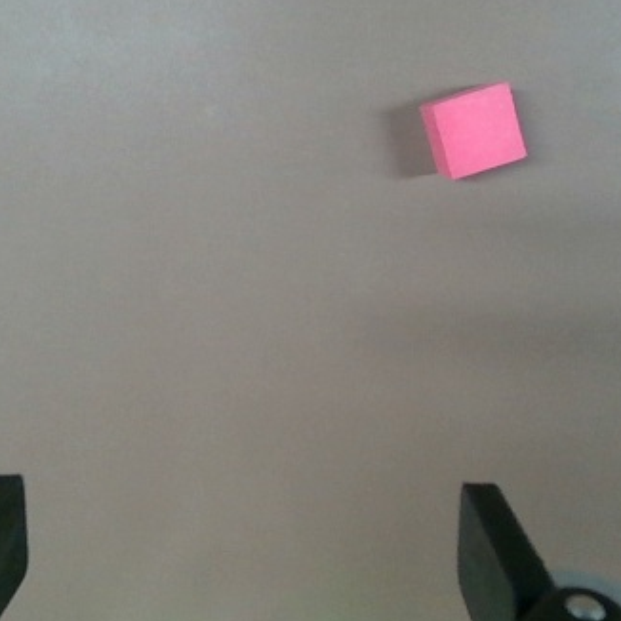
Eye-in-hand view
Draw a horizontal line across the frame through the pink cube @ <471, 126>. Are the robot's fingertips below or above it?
below
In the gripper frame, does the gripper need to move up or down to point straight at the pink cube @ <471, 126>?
up
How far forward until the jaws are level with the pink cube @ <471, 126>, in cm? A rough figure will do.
about 41 cm
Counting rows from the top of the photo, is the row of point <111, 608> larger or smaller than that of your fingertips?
larger
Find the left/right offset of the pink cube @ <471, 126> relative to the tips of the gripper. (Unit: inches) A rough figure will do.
right: 6 in
